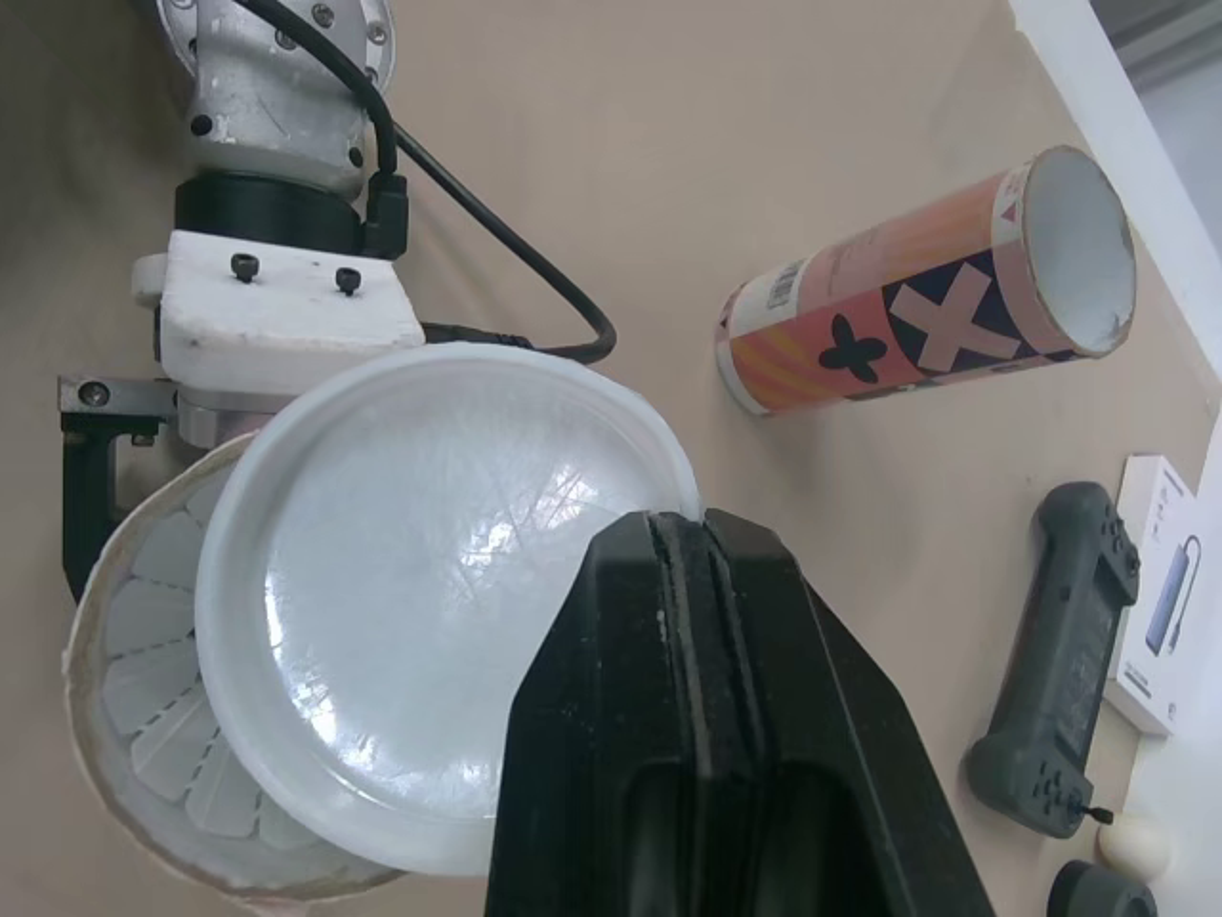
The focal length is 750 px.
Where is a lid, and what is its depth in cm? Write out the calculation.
Pixel: (422, 595)
Edges: (281, 804), (546, 357)
Apparent span = sqrt((546 - 281)^2 + (804 - 357)^2) = 520 px
Real span: about 6.9 cm
Depth = focal length * real span / apparent span = 750 * 6.9 / 520 = 10.0 cm
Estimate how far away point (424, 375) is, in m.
0.10
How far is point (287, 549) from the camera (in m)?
0.10
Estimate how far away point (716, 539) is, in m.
0.08
